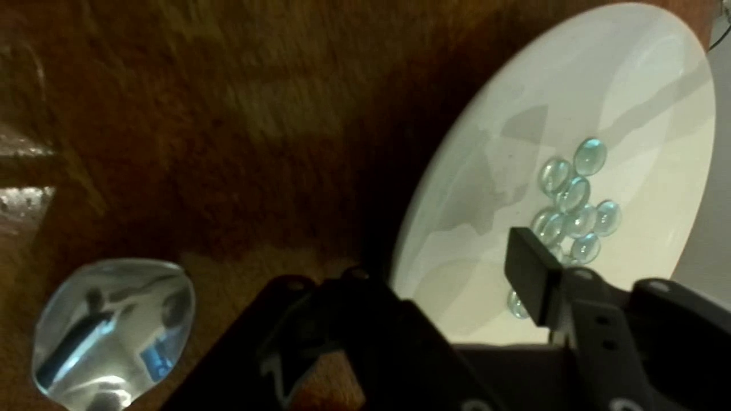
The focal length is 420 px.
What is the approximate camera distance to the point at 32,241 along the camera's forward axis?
11.2 cm

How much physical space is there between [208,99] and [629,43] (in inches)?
6.00

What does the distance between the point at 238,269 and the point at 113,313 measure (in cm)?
4.2

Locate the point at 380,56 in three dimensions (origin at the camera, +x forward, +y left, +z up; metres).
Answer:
(0.145, -0.004, 0.052)

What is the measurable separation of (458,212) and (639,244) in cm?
12.7

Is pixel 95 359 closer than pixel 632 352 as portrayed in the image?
No

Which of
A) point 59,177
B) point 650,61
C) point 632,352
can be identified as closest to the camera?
point 632,352

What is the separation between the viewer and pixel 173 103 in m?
0.118

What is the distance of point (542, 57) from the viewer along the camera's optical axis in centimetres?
14.2

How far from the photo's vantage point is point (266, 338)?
0.095m

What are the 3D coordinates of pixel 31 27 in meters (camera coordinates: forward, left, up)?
(0.098, 0.079, 0.042)

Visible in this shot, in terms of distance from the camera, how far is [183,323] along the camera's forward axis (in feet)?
0.405

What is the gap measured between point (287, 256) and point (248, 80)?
63mm

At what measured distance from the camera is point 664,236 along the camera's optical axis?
0.223 metres

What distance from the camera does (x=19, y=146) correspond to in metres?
0.104

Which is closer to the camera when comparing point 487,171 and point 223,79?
point 223,79

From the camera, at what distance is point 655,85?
17.7cm

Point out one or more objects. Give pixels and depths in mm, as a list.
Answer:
- shallow round white plate (674,194): 213 mm
